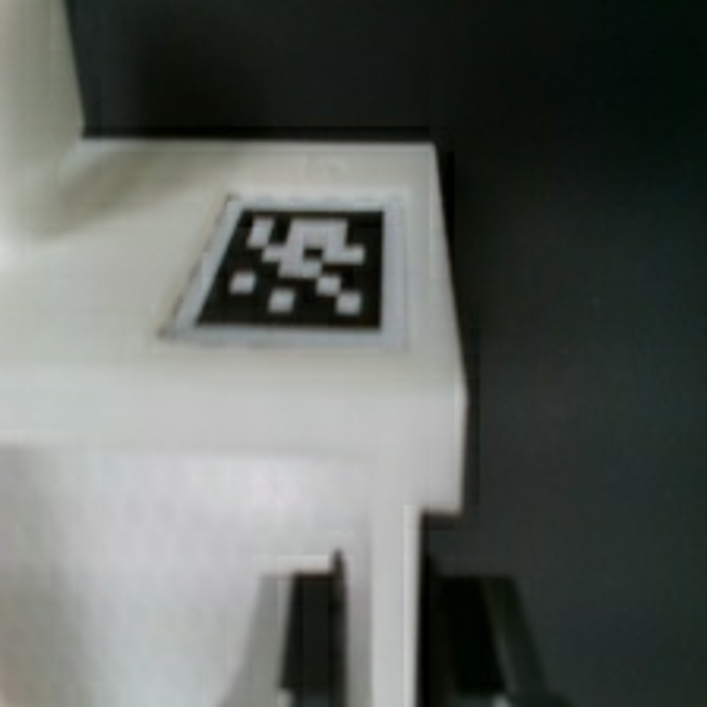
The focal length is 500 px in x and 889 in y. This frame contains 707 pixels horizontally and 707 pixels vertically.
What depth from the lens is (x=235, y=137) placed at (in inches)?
3.31

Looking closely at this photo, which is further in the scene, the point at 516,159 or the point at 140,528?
the point at 140,528

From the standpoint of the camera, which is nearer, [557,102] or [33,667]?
[557,102]

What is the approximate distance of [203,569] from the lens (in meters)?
0.111

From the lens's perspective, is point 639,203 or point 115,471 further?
point 115,471

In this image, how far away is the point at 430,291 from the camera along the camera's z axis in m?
0.055

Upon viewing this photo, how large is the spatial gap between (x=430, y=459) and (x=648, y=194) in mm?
57

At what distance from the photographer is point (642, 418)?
9.3cm

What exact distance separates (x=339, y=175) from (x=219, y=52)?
0.075 ft

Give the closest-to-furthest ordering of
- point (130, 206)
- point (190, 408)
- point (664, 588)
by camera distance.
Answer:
point (190, 408), point (130, 206), point (664, 588)

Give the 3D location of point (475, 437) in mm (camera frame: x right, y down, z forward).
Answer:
(23, 10, 97)

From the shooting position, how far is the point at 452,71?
0.079 meters

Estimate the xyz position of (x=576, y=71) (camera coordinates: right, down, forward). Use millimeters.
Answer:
(34, -24, 77)

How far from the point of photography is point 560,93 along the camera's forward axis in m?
0.078

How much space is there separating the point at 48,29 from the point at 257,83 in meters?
0.030

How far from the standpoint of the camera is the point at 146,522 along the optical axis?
108mm

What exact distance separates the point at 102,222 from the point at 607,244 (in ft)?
0.257

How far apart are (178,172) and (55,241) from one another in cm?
1.9

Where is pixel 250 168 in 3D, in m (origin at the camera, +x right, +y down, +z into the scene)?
(-0.017, -0.016, 0.078)

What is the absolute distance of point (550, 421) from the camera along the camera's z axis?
9.5 centimetres

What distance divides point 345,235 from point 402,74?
24mm

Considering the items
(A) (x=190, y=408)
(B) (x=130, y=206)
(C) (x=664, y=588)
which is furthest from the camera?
(C) (x=664, y=588)

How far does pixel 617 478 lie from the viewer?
97mm
